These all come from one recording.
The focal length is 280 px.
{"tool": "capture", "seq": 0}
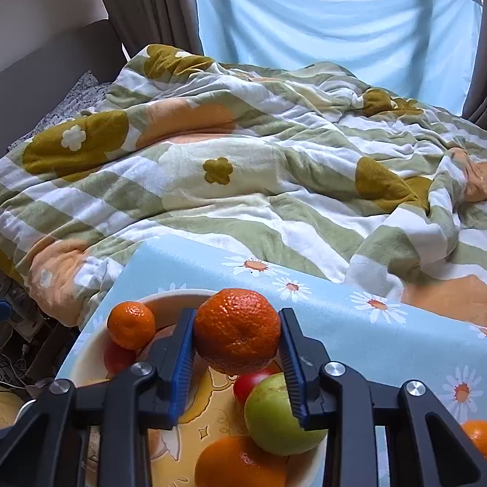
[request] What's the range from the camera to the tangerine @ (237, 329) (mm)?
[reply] I'd estimate 99 mm.
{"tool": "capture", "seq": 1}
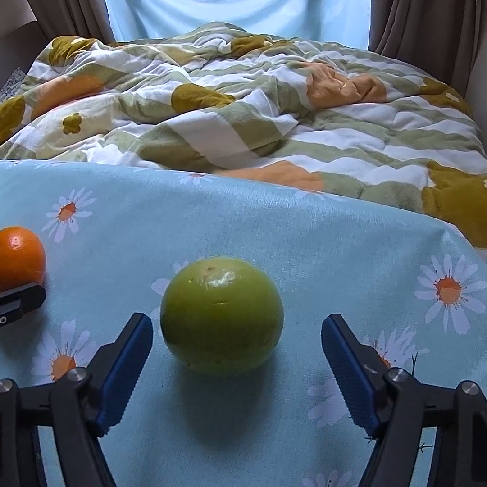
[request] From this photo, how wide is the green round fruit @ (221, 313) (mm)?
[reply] Around 51 mm, I'd say.
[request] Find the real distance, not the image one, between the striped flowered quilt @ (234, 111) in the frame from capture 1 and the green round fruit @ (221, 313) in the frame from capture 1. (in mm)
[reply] Estimated: 421 mm.
